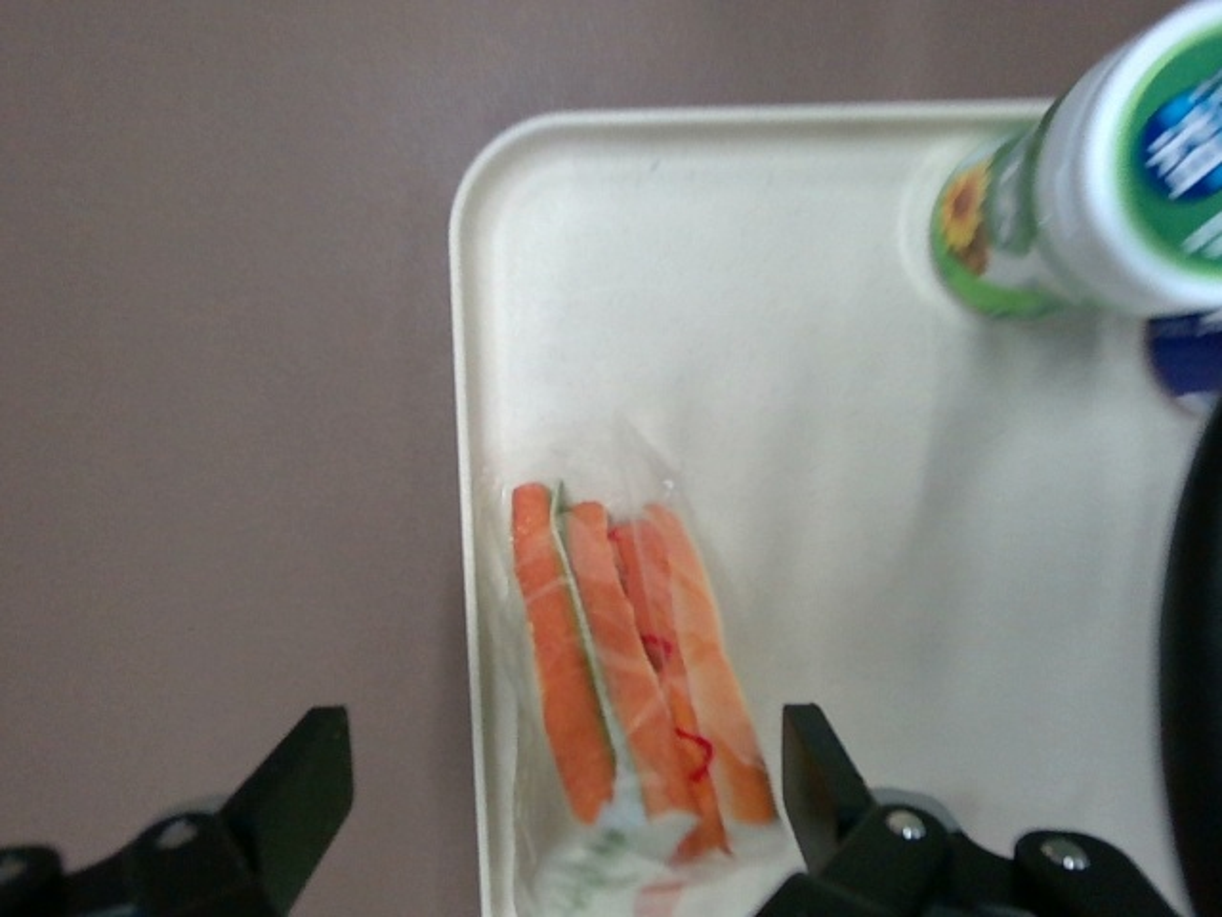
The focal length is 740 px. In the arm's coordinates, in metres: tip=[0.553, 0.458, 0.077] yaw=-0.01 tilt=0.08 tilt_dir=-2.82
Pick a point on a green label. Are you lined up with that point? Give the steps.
Green label: at (1161, 218)
Where the gripper would land: (573, 712)
Offset right in the image: about 0.109 m
Offset up in the image: about 0.097 m
Image right, in the arm's axes = (cos(yaw), sin(yaw)) = (cos(-0.01), sin(-0.01)) = (1.000, -0.010)
Image up, in the arm's axes = (-sin(yaw), cos(yaw)) = (0.010, 1.000)
Move = offset right * image right + offset up * image up = 0.109 * (1.000, -0.010) + 0.097 * (0.010, 1.000) = (0.110, 0.096) m
New position = tip + move = (0.553, 0.458) + (0.110, 0.096) = (0.663, 0.554) m
Length of the move = sqrt(0.110^2 + 0.096^2) = 0.146 m
Lined up (within 0.02 m)? 0.146 >= 0.02, so no
